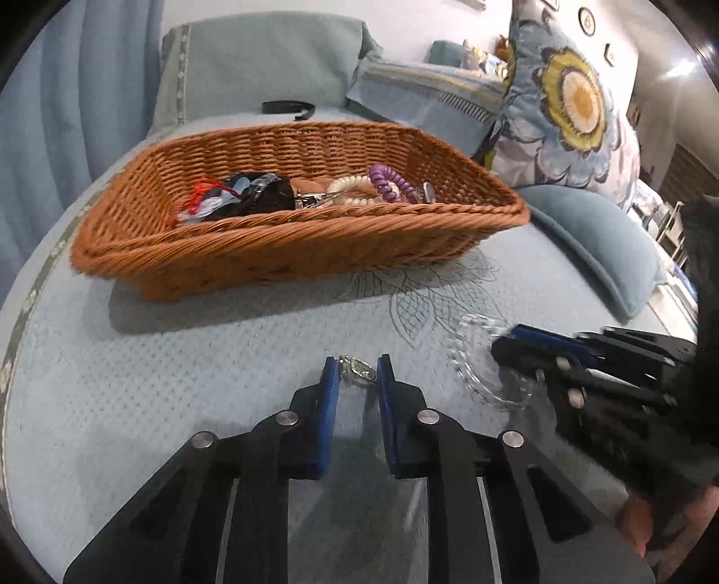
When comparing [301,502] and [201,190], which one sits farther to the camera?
[201,190]

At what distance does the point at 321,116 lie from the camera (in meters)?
0.668

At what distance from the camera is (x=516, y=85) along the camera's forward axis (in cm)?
27.2

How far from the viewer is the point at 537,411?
124 millimetres

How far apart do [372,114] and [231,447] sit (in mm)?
908

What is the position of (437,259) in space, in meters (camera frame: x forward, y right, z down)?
(0.198, 0.058, -0.028)

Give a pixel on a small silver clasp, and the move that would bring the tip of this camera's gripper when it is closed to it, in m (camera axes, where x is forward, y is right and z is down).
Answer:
[357, 369], offset (0.001, 0.000, 0.000)

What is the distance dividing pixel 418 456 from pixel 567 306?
0.228m

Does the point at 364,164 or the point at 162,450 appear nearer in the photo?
the point at 162,450

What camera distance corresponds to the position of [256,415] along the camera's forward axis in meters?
0.110

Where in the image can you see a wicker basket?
[288, 252]

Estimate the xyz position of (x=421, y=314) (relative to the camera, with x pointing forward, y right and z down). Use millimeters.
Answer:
(164, 38, 10)

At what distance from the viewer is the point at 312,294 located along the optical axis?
164 millimetres

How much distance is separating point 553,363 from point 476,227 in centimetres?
8.3

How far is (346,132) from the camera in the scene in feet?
0.807

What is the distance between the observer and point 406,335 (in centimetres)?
15.2

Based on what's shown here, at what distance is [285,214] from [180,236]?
0.046 metres

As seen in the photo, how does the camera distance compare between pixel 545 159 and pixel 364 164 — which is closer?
pixel 364 164

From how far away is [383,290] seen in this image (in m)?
0.174
